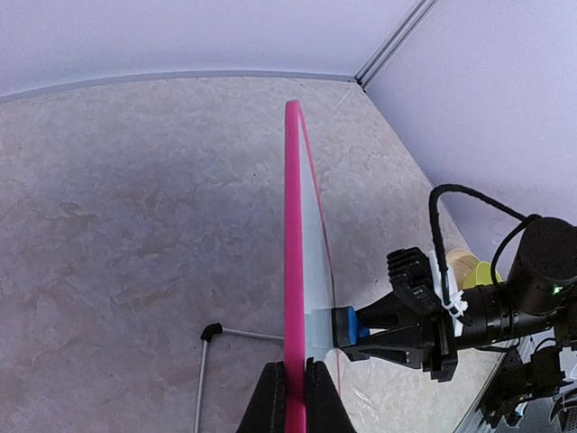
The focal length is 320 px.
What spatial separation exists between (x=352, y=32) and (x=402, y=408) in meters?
0.718

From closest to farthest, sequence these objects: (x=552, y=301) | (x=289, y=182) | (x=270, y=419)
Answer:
1. (x=270, y=419)
2. (x=289, y=182)
3. (x=552, y=301)

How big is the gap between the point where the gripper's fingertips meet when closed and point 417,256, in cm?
13.4

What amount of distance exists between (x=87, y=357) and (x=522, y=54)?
0.852m

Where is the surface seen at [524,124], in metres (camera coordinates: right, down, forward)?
(0.491, -0.195, 0.521)

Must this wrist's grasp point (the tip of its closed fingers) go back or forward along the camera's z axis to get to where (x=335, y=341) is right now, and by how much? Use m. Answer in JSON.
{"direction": "forward", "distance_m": 0.166}

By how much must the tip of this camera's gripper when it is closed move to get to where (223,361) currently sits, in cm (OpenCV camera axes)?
(-6.9, 9.7, 20.5)

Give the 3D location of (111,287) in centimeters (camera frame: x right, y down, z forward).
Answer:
(-17.9, 7.1, 28.2)

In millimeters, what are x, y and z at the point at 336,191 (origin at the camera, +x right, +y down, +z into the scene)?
(75, -40, 502)

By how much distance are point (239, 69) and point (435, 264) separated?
530 mm

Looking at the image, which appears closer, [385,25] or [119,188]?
[119,188]

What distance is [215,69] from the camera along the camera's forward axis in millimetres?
542

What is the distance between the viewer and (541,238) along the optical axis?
184mm

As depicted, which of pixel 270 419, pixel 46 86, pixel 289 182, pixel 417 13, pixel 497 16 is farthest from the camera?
pixel 417 13

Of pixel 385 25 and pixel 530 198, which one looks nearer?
pixel 530 198

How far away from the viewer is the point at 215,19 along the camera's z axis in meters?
0.443

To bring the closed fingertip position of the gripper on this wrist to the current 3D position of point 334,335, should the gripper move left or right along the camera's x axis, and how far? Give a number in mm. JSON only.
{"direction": "right", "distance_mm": 38}

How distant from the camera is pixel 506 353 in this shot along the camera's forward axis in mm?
516

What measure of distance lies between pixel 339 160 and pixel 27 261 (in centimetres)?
48.7

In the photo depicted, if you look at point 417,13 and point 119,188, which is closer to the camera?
point 119,188

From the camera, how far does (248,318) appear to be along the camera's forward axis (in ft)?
1.101

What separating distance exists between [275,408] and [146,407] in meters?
0.253

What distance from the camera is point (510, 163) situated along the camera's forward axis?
56.8cm

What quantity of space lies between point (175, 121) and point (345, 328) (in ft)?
1.162

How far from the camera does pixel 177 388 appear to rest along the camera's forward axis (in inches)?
10.40

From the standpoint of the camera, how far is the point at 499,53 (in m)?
0.514

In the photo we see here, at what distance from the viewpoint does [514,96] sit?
20.47 inches
